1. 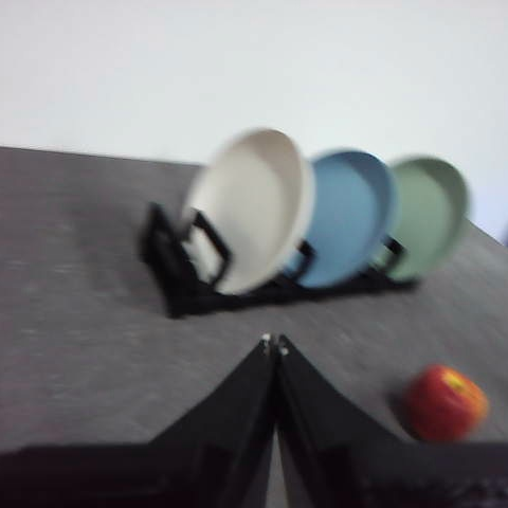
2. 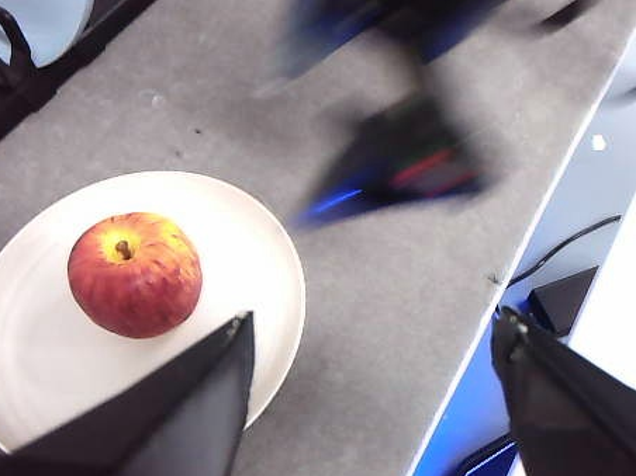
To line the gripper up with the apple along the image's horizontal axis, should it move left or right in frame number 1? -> right
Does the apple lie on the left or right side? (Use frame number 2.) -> left
